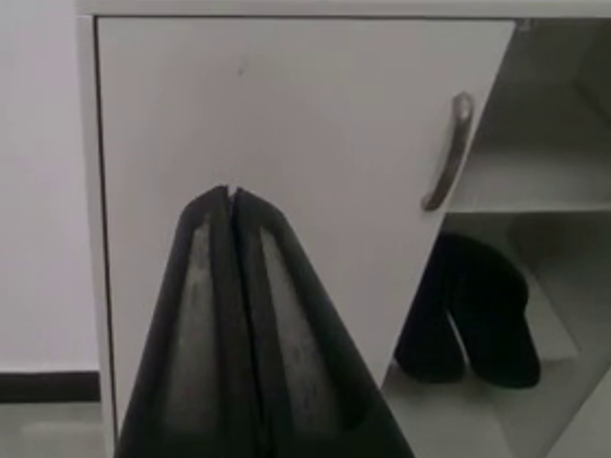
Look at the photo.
**Question:** Next, the distance between point 73,121 and point 570,239.
a: 0.44 metres b: 0.86 metres c: 0.31 metres d: 0.61 metres
**Answer:** d

**Question:** Checking: how far is point 570,239 from my camera right now?
a: 0.60 metres b: 0.94 metres
**Answer:** b

**Question:** how far away is point 489,303 from the camera in this shot
a: 0.47 metres b: 0.66 metres c: 0.92 metres d: 0.33 metres
**Answer:** c

**Question:** What is the depth value of point 360,99?
a: 0.26 metres b: 0.51 metres c: 0.13 metres
**Answer:** b

**Question:** how far away is point 474,312 from point 169,104
a: 0.56 metres b: 1.02 metres c: 0.31 metres
**Answer:** a

